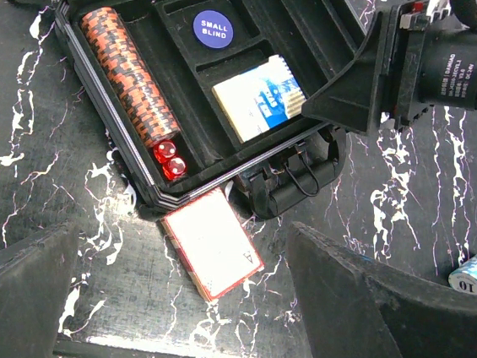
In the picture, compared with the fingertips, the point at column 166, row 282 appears lower.
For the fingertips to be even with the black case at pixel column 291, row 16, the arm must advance 34.2 cm.
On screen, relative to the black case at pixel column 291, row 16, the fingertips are lower.
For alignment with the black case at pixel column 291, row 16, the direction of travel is right.
